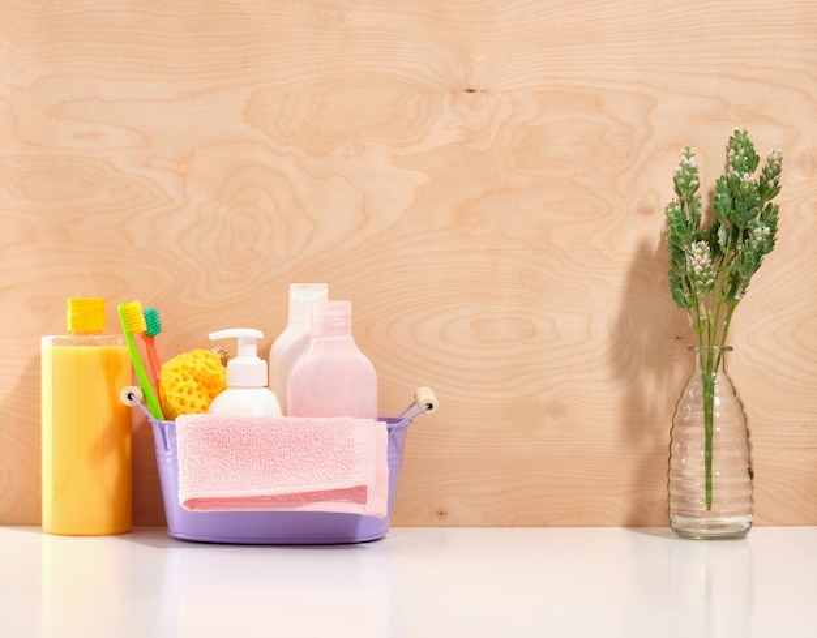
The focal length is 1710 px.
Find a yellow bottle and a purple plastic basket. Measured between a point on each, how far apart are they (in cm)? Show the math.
Yellow bottle: pixel (86, 427), depth ≈ 145.5 cm
Purple plastic basket: pixel (273, 521), depth ≈ 140.8 cm
Gap across the image ≈ 17.9 cm
Depth gap = 145.5 − 140.8 = 4.7 cm
Distance = √(gap across the image² + depth gap²) = √(17.9² + 4.7²) = 18.5 cm
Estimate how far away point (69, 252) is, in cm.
153.3
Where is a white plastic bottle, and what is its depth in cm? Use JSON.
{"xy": [292, 337], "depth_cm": 146.9}
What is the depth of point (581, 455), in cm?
153.6
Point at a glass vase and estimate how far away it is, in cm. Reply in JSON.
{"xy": [710, 454], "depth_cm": 145.8}
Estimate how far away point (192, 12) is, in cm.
153.4
